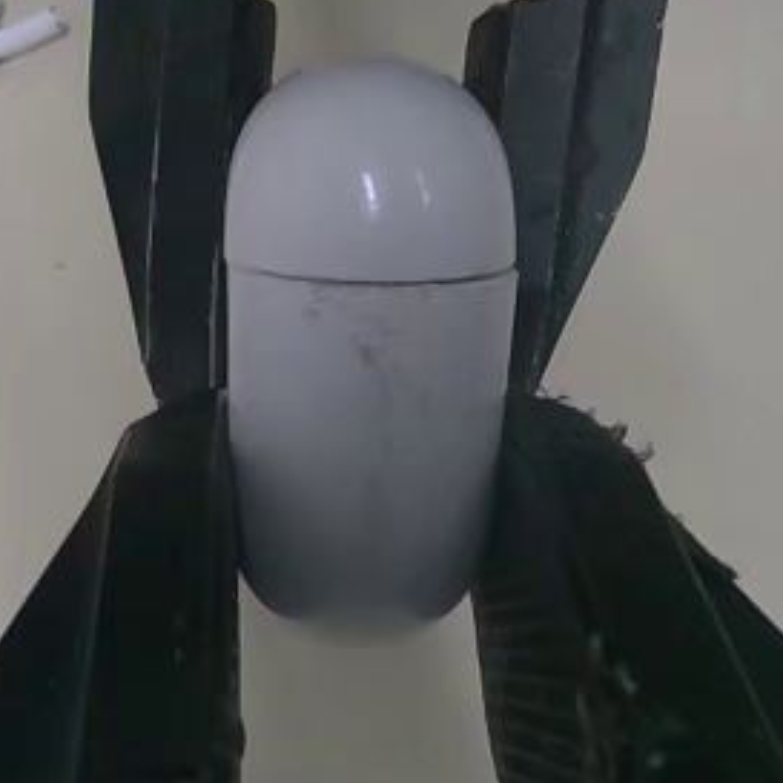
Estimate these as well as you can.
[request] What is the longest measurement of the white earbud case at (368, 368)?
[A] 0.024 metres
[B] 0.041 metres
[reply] B
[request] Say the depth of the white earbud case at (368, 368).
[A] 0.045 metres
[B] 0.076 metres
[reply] B
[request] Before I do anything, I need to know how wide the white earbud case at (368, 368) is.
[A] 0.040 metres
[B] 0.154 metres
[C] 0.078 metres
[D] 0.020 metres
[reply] D
